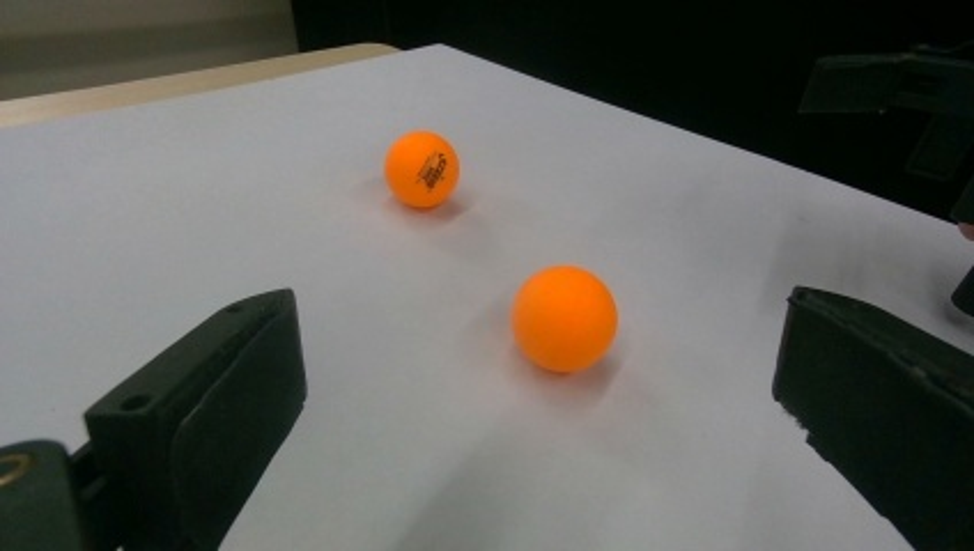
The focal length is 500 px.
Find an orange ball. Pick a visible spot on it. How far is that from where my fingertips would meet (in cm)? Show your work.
Where the fingertips would meet: pixel (529, 308), depth ~ 11.4 cm
Orange ball: pixel (563, 315), depth ~ 17.3 cm
Ahead = object depth - fingertip depth = 17.3 - 11.4 = 5.9 cm
Right of the fingertips ~ 1.7 cm
Down from the fingertips ~ 0.6 cm
Straight-line distance = sqrt(ahead**2 + right**2 + down**2) = sqrt(5.9**2 + 1.7**2 + 0.6**2) = 6.2 cm
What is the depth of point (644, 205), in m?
0.311
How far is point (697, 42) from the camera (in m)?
0.741
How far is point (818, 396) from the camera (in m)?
0.074
